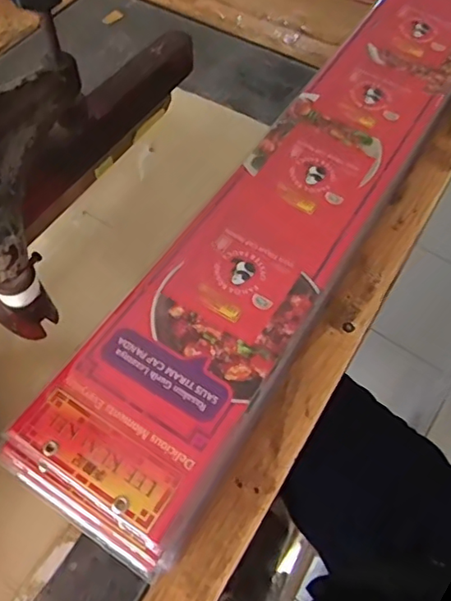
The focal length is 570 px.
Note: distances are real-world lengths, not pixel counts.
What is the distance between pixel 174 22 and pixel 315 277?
351 mm

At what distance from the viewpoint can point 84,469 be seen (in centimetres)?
31.5

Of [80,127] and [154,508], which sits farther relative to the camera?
[80,127]

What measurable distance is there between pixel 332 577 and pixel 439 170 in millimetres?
430

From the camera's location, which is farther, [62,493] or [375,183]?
[375,183]

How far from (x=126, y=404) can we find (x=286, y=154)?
0.234 meters

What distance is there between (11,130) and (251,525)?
270 mm

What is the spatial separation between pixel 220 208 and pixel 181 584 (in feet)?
0.801

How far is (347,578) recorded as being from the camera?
606 millimetres

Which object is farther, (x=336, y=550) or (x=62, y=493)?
(x=336, y=550)

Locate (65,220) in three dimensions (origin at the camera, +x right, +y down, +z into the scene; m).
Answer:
(-0.126, -0.063, 0.441)

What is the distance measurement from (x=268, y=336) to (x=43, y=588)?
191 mm

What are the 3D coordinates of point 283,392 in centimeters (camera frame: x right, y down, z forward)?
(3.9, 6.1, 38.3)

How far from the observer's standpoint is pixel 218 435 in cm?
33.1

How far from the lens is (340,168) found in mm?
441

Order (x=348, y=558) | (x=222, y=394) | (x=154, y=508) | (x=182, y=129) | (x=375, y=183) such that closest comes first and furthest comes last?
1. (x=154, y=508)
2. (x=222, y=394)
3. (x=375, y=183)
4. (x=182, y=129)
5. (x=348, y=558)

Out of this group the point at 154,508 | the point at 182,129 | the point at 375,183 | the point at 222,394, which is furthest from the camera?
the point at 182,129

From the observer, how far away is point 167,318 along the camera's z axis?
0.367 metres

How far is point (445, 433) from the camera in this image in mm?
1465

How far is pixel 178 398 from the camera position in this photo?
13.39 inches

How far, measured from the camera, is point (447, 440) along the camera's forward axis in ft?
4.817

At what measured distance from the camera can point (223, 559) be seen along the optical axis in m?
0.334

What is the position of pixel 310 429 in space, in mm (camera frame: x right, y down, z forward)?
(55, 84, 376)
